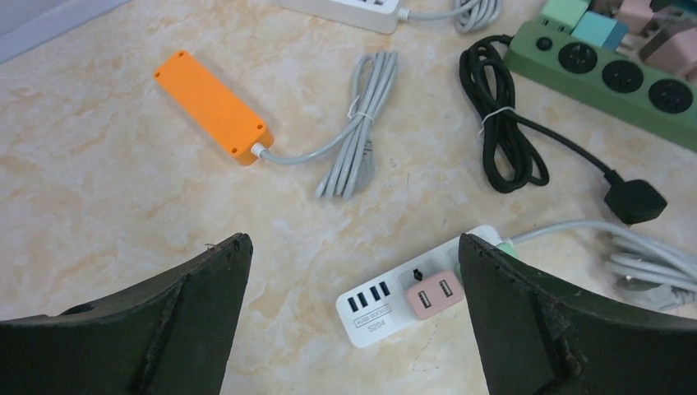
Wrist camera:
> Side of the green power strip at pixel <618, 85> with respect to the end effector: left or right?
right
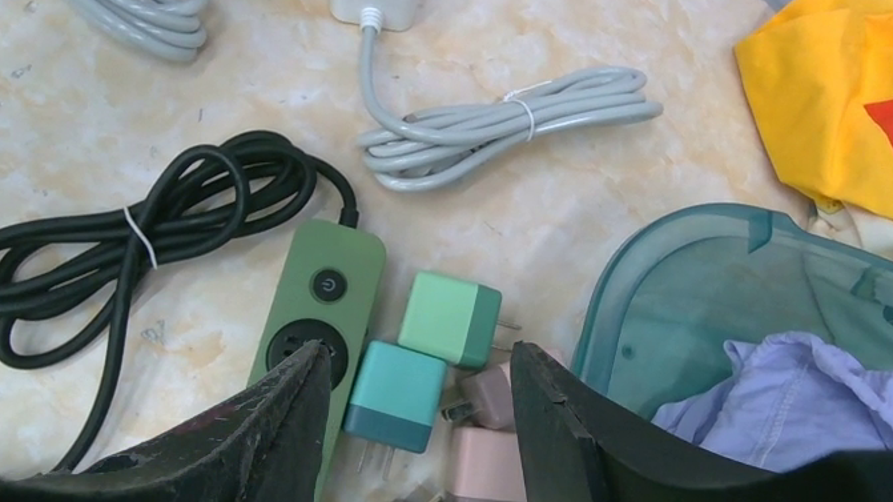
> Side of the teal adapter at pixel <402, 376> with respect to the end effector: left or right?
left
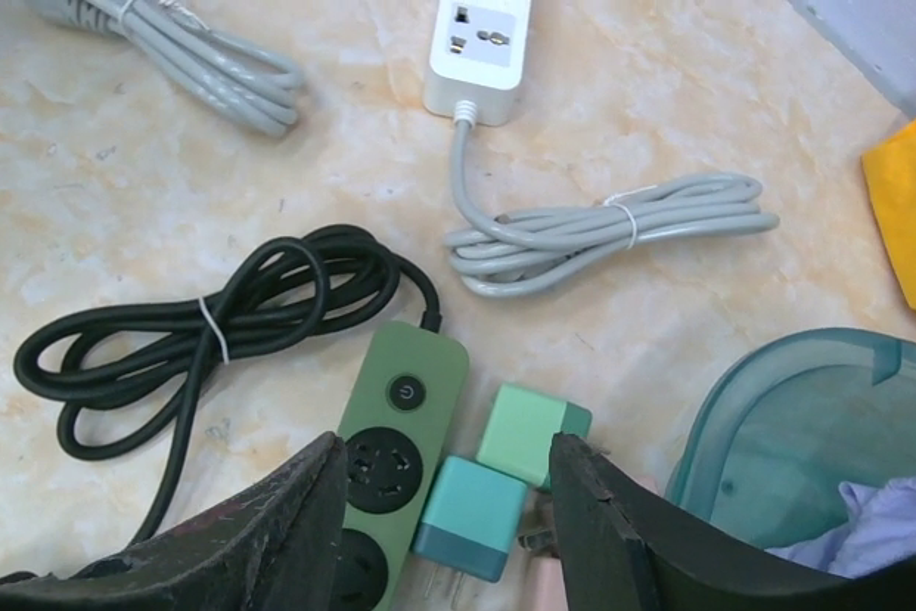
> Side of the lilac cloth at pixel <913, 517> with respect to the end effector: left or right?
right
